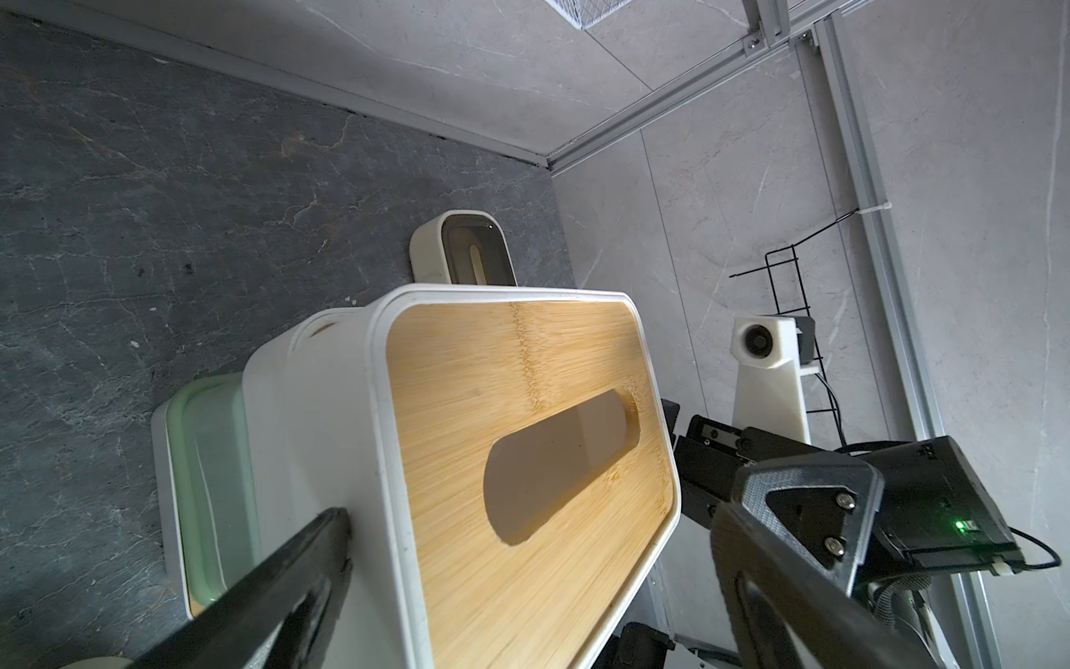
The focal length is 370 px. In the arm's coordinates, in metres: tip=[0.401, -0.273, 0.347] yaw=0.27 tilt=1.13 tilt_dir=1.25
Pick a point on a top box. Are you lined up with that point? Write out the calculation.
Top box: pixel (463, 406)
Going straight down, the gripper lands at: (480, 526)
Gap right in the image ≈ -0.009 m
Gap up in the image ≈ 0.031 m
Image right, in the arm's axes = (cos(yaw), sin(yaw)) = (cos(0.27), sin(0.27)) = (0.964, 0.267)
Image up, in the arm's axes = (-sin(yaw), cos(yaw)) = (-0.267, 0.964)
Move = gap right × image right + gap up × image up = -0.009 × (0.964, 0.267) + 0.031 × (-0.267, 0.964) = (-0.017, 0.027) m
Goal = tip + move = (0.401, -0.273) + (-0.017, 0.027) = (0.384, -0.246) m
Distance to move = √((-0.017)² + 0.027²) = 0.032 m
Lined up (within 0.02 m)? 0.032 ≥ 0.02, so no
